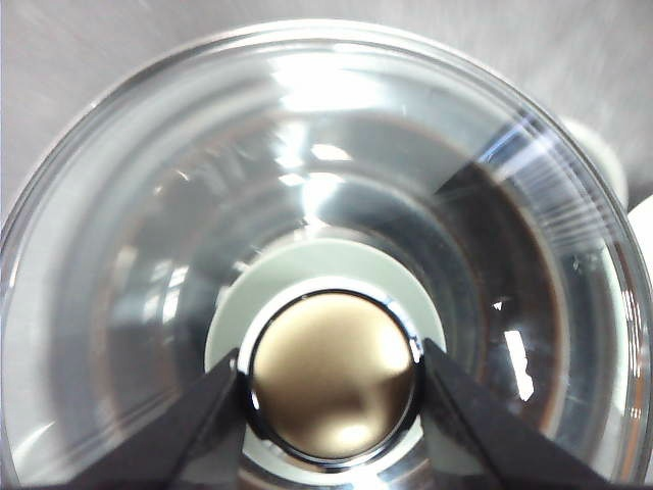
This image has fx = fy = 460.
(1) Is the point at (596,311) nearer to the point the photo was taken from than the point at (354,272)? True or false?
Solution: False.
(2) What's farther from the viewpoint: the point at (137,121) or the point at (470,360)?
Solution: The point at (470,360).
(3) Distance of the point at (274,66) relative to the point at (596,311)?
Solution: About 16.6 centimeters.
